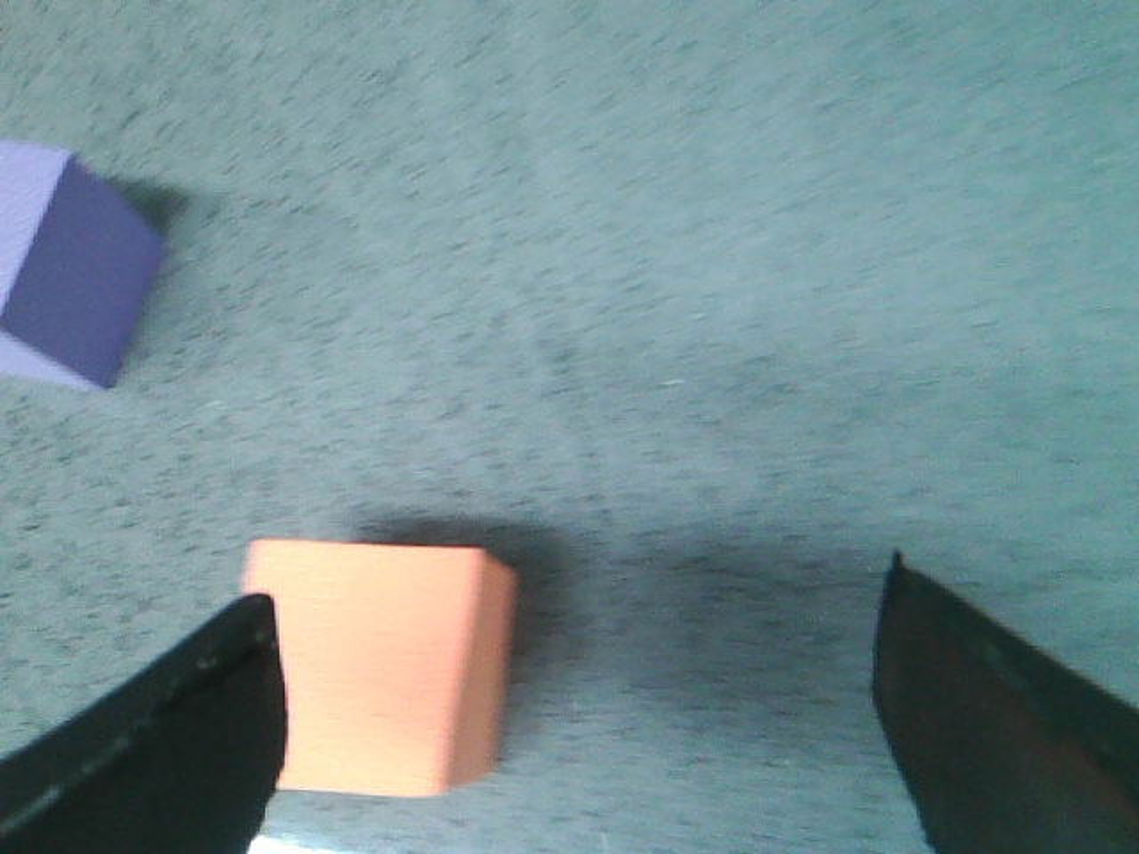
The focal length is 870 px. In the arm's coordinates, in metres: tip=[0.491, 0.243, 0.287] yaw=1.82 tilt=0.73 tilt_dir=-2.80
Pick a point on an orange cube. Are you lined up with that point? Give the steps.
Orange cube: pixel (394, 632)
Where the gripper would land, going straight down: (633, 703)
Error right in the picture ≈ -0.057 m
Error up in the picture ≈ 0.016 m
Picture right, in the arm's axes = (cos(yaw), sin(yaw)) = (cos(1.82), sin(1.82)) = (-0.247, 0.969)
Picture up, in the arm's axes = (-sin(yaw), cos(yaw)) = (-0.969, -0.247)
Move = error right × picture right + error up × picture up = -0.057 × (-0.247, 0.969) + 0.016 × (-0.969, -0.247) = (-0.001, -0.059) m
Target = tip + move = (0.491, 0.243) + (-0.001, -0.059) = (0.490, 0.184) m
Length of the move = √((-0.001)² + (-0.059)²) = 0.059 m
Lined up (within 0.02 m)? 0.059 ≥ 0.02, so no
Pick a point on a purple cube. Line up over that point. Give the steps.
Purple cube: pixel (80, 257)
Where the gripper would land, going straight down: (633, 703)
Error right in the picture ≈ -0.167 m
Error up in the picture ≈ 0.136 m
Picture right, in the arm's axes = (cos(yaw), sin(yaw)) = (cos(1.82), sin(1.82)) = (-0.247, 0.969)
Picture up, in the arm's axes = (-sin(yaw), cos(yaw)) = (-0.969, -0.247)
Move = error right × picture right + error up × picture up = -0.167 × (-0.247, 0.969) + 0.136 × (-0.969, -0.247) = (-0.091, -0.195) m
Target = tip + move = (0.491, 0.243) + (-0.091, -0.195) = (0.400, 0.048) m
Length of the move = √((-0.091)² + (-0.195)²) = 0.215 m
Already lined up (within 0.02 m)? 0.215 ≥ 0.02, so no
